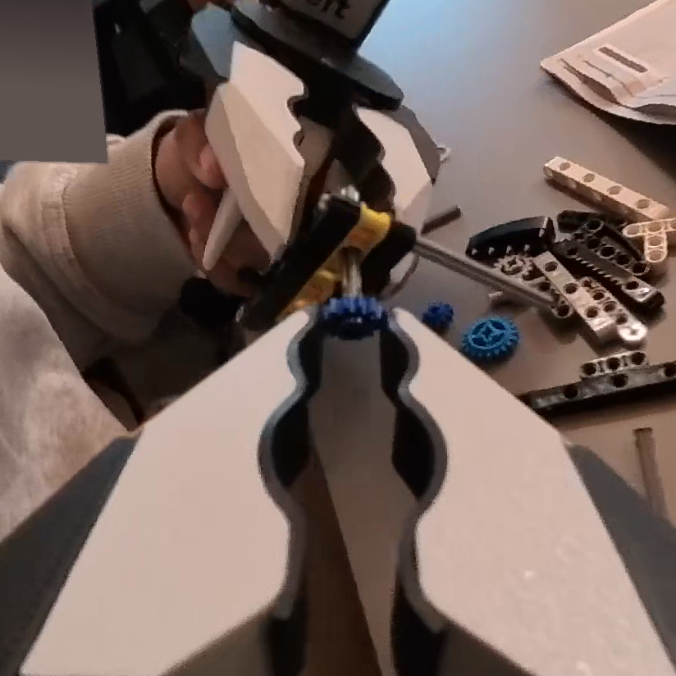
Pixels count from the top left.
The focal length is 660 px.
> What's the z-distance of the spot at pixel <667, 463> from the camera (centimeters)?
Estimated at 20.3 cm.
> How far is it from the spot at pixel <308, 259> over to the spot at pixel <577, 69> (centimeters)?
It comes to 26.9 cm.
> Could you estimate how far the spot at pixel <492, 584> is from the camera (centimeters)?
I'd estimate 7.2 cm.
